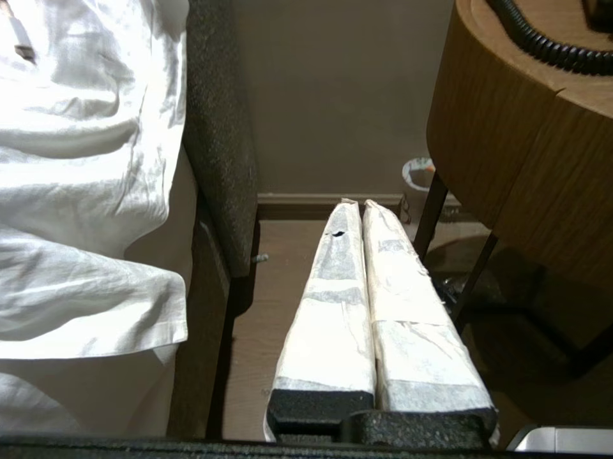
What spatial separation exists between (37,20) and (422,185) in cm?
71.3

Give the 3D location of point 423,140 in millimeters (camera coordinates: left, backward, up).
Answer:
(-240, -847, 183)

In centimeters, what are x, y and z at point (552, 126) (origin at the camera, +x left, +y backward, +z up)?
(-18.3, -30.1, 7.7)

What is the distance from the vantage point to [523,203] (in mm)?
356

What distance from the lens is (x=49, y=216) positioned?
0.819 feet

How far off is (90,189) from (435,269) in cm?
78.5

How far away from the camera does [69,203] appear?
0.850 feet

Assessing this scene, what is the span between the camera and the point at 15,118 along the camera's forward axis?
0.25m

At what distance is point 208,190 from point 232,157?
78 mm

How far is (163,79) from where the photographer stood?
36.7 cm

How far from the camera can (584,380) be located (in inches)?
28.65

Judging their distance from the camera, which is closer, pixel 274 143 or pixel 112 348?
pixel 112 348

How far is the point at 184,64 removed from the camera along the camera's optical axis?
0.38 metres

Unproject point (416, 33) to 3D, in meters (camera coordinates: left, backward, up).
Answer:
(-0.178, -0.669, 0.320)

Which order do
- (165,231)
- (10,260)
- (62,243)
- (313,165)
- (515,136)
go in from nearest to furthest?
(10,260), (62,243), (515,136), (165,231), (313,165)

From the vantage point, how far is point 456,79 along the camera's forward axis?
1.279 feet

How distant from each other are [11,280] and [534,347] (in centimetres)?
83.0

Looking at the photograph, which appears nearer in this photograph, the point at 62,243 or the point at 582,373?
the point at 62,243

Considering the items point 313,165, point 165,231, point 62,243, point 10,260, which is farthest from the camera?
point 313,165

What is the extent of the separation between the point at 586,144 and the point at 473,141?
0.347 feet

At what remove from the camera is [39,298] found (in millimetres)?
231

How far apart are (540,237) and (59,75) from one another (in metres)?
0.41
